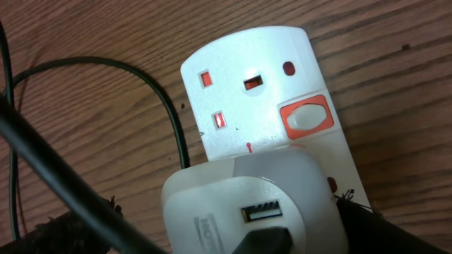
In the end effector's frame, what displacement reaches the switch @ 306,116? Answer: The switch @ 306,116 is 3.7 cm right, 3.2 cm up and 2.3 cm forward.
